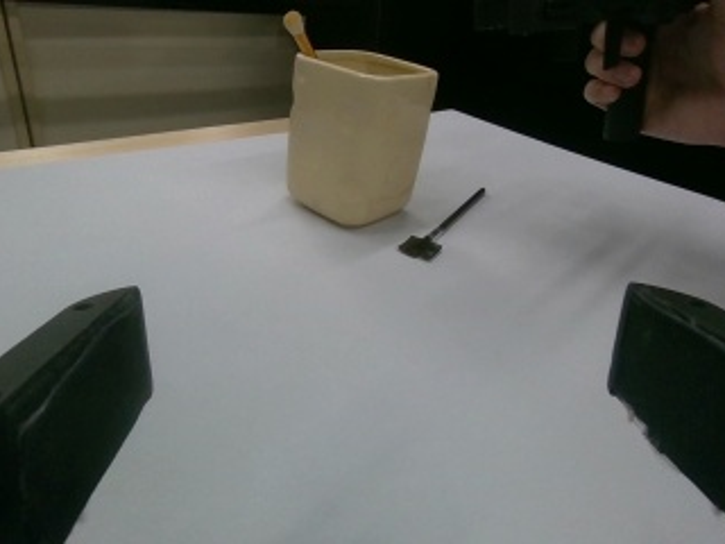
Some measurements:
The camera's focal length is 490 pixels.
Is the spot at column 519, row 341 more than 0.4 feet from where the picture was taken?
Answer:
Yes.
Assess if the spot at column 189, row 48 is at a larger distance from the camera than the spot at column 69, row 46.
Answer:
Yes.
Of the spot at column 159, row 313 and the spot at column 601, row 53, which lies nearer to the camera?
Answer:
The spot at column 159, row 313.
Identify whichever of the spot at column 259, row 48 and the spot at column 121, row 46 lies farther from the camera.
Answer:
The spot at column 259, row 48.
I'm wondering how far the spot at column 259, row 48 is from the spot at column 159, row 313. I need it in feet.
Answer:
5.6 feet.
